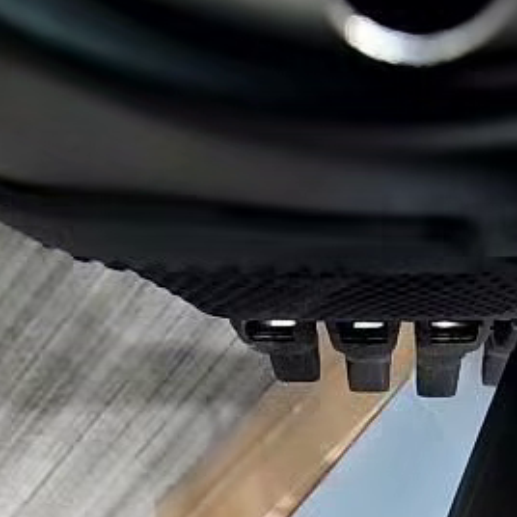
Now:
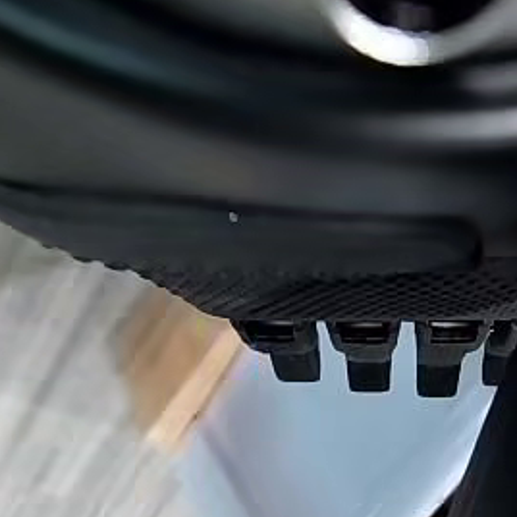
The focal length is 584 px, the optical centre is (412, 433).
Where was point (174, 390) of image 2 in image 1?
out of view
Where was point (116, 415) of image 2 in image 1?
out of view
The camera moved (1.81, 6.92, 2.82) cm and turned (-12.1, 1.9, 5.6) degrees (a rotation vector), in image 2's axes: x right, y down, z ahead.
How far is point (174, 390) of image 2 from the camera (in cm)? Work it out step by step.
Match in image 1: out of view, so can't triangulate
Estimated depth ≈ 58.3 cm
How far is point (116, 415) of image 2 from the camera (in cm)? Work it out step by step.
Match in image 1: out of view, so can't triangulate
Estimated depth ≈ 74.6 cm
